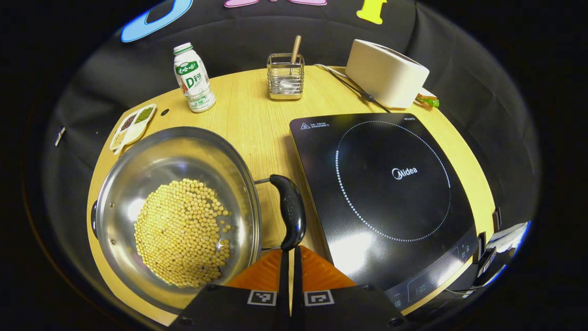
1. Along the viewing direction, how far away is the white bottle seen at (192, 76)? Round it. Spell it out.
twenty-four centimetres
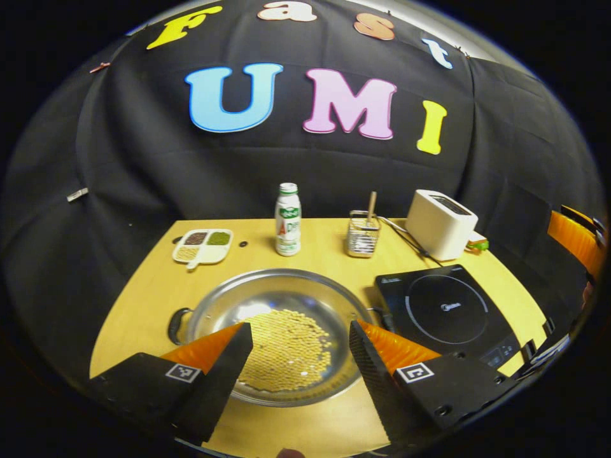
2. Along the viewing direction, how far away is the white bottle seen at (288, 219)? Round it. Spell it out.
forty-eight centimetres
